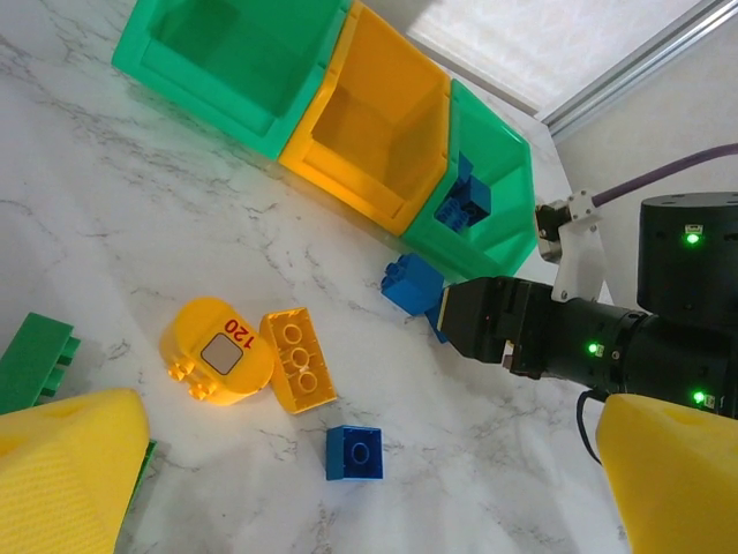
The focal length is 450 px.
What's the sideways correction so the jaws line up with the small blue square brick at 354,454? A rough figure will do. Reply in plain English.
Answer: Roughly 0.01 m left for the small blue square brick at 354,454.
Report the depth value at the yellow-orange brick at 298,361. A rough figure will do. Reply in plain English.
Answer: 0.29 m from the camera.
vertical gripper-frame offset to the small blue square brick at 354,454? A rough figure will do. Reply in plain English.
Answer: Target offset 0.17 m down.
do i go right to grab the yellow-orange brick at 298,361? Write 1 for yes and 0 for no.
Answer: 0
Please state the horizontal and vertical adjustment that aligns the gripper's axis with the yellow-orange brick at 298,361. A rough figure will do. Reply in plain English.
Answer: The alignment correction needed for the yellow-orange brick at 298,361 in gripper coordinates is 0.05 m left and 0.12 m down.
